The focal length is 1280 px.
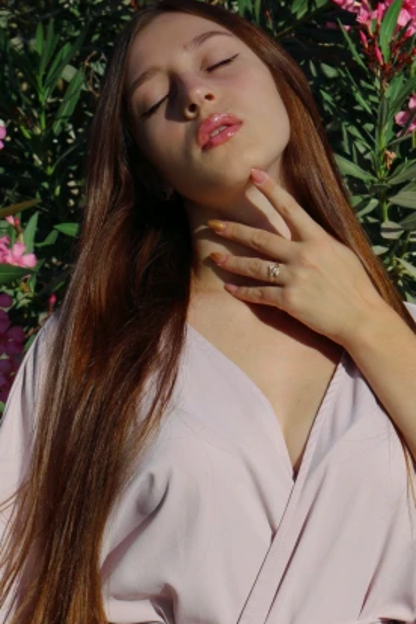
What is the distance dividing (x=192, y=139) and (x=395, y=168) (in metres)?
0.51

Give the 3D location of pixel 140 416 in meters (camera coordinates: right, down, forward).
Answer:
(-0.06, 0.10, 1.25)

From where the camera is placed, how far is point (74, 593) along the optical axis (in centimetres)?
121

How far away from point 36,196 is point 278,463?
93 cm

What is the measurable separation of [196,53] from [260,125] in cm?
13

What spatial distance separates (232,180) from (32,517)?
39 centimetres

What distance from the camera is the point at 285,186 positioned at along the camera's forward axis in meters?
1.44

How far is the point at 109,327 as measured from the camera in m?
1.37

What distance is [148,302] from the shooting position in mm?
1377

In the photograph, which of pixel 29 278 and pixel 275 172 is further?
pixel 29 278

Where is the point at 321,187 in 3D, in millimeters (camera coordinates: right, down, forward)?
(128, -140, 1428)

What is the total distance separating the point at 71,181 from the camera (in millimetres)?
2176

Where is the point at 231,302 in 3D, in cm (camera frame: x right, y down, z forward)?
(3, -1, 138)

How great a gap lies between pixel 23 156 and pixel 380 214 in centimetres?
60

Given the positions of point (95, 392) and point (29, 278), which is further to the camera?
point (29, 278)

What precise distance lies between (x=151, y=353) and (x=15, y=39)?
1154 mm

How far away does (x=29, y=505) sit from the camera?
128 cm

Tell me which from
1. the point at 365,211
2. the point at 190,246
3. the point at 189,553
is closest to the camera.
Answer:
the point at 189,553

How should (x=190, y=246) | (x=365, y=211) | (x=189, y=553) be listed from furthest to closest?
(x=365, y=211), (x=190, y=246), (x=189, y=553)

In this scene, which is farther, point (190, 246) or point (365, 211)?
point (365, 211)

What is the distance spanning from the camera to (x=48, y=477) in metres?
1.28

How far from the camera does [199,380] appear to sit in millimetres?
1285

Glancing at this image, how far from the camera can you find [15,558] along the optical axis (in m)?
1.26
